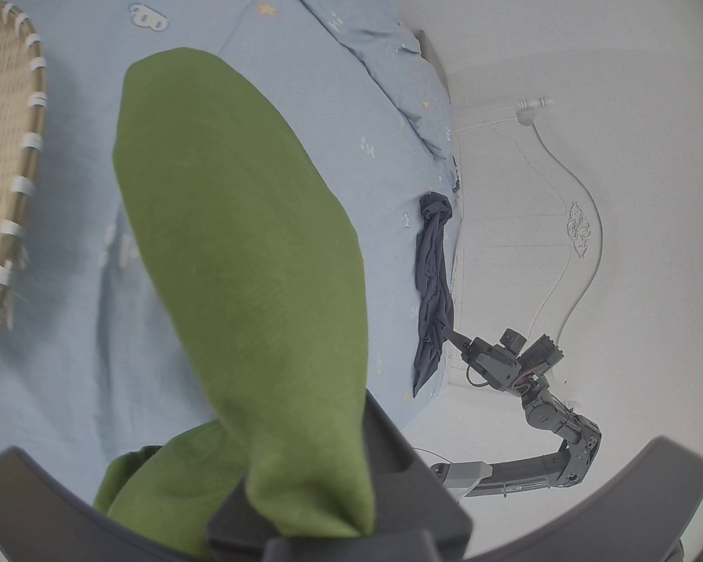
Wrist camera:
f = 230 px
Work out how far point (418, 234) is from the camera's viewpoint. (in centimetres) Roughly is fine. Looks like 65 centimetres.
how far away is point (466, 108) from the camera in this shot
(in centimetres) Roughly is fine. Depth: 109 centimetres.
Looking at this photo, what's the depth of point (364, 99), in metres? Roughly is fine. That's 0.42 metres.
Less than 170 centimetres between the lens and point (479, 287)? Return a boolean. true
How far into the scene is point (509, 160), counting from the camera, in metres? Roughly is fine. I'd estimate 0.91 metres.
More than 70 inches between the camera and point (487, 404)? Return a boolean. false
